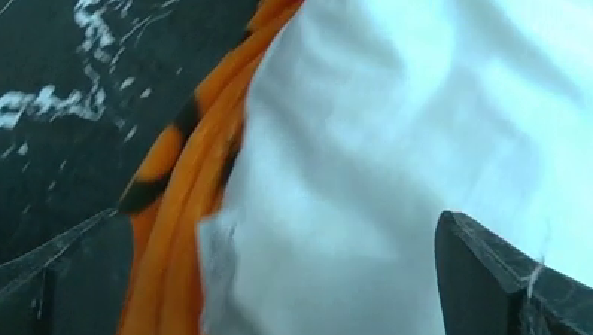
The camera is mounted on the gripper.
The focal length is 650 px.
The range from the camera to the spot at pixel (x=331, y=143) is 16.5 centimeters.
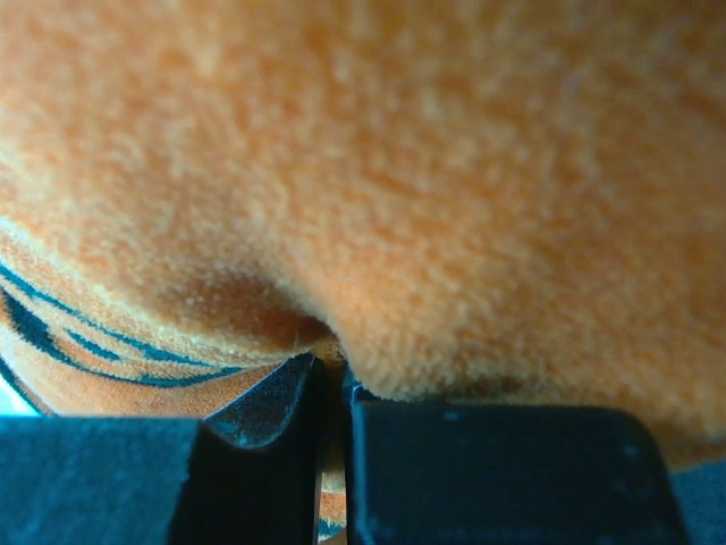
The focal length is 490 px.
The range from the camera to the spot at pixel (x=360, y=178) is 6.4 centimeters.
